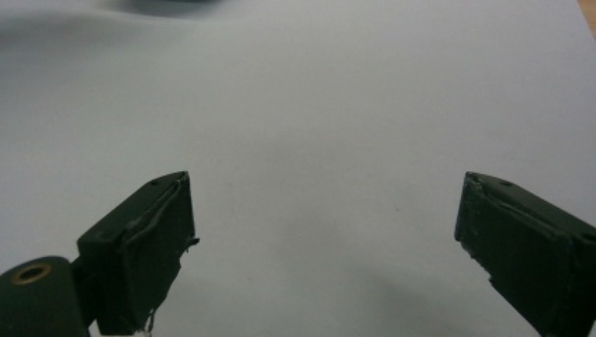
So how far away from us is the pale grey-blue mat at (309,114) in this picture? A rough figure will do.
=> 19 cm
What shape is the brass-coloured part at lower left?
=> A round ring
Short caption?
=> Open gripper over a plain surface
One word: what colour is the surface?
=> Grey
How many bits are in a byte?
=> Eight bits
